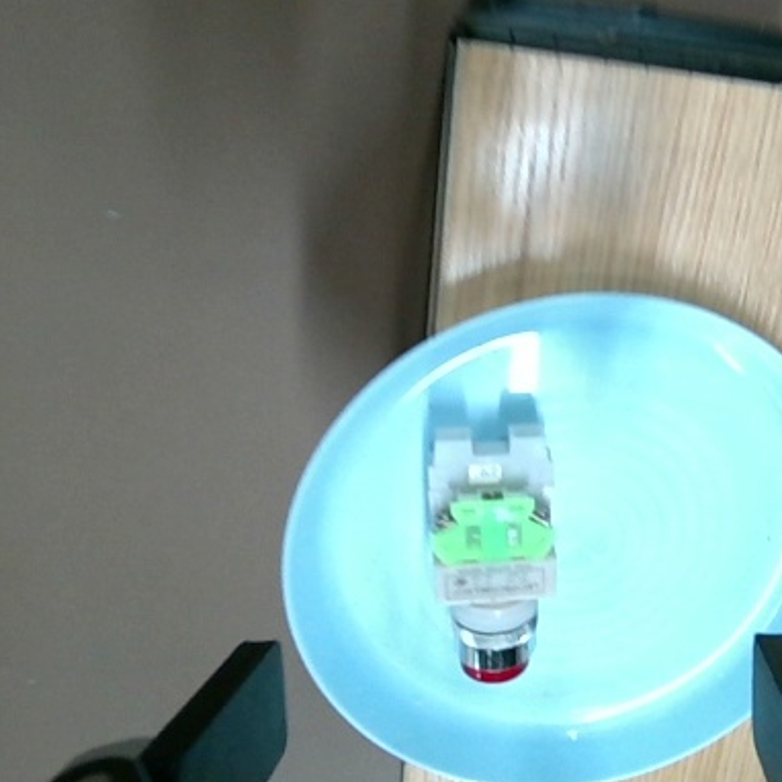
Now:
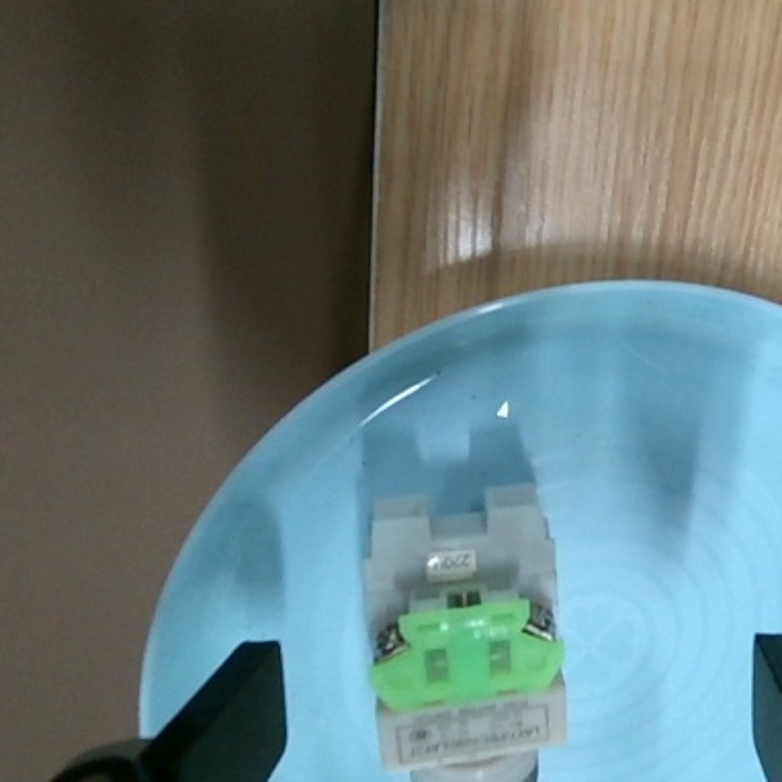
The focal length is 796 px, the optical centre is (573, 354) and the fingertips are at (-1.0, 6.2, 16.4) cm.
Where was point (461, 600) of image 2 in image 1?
[490, 496]
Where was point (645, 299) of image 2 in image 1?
[622, 305]
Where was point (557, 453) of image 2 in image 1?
[559, 404]
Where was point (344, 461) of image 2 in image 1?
[416, 404]
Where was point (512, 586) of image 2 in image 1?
[524, 490]
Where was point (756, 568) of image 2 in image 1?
[701, 493]
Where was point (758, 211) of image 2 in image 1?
[706, 244]
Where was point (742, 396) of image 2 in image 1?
[692, 372]
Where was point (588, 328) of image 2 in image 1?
[584, 322]
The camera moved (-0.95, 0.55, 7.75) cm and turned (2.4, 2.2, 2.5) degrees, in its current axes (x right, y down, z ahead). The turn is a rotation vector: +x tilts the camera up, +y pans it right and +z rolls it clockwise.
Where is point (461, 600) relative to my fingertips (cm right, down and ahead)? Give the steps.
In image 1: (490, 496)
Lens distortion: small
Corrected for the turn = (490, 496) rotated by (-2.4, -2.2, -2.5) degrees = (465, 536)
Parallax in y = 536 - 600 = -64 px
Pixels from centre = 536 - 354 = 182 px
Depth = (focal length · move down - pixels from centre · move ahead) / parallax = (796 · 0.55 - 182 · 7.75) / (-64) = (437.8 - 1410.5) / (-64) = -972.7 / (-64) = 15.2 cm
Right of the camera = (x - centre x) · depth / focal length = (461 - 573) · 15.2 / 796 = -2.1 cm
Down from the camera = (y - centre y) · depth / focal length = (600 - 354) · 15.2 / 796 = 4.7 cm
From the fingertips = (right, down, depth) - fingertips = (-2.1, 4.7, 15.2) - (-1.0, 6.2, 16.4) = (-1.1, -1.5, -1.2) cm
Between the fingers? maybe
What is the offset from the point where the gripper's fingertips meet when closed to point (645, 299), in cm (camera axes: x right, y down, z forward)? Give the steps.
In image 1: (622, 305)
Lens distortion: small
Corrected for the turn = (622, 305) rotated by (-2.4, -2.2, -2.5) degrees = (590, 337)
Parallax in x = 590 - 645 = -55 px
Pixels from centre = 590 - 573 = 17 px
Depth = (focal length · move right - pixels from centre · move ahead) / parallax = (796 · (-0.95) - 17 · 7.75) / (-55) = (-756.2 - 131.75) / (-55) = -887.95 / (-55) = 16.1 cm
Right of the camera = (x - centre x) · depth / focal length = (645 - 573) · 16.1 / 796 = 1.5 cm
Down from the camera = (y - centre y) · depth / focal length = (299 - 354) · 16.1 / 796 = -1.1 cm
From the fingertips = (right, down, depth) - fingertips = (1.5, -1.1, 16.1) - (-1.0, 6.2, 16.4) = (2.5, -7.3, -0.3) cm
Between the fingers? no
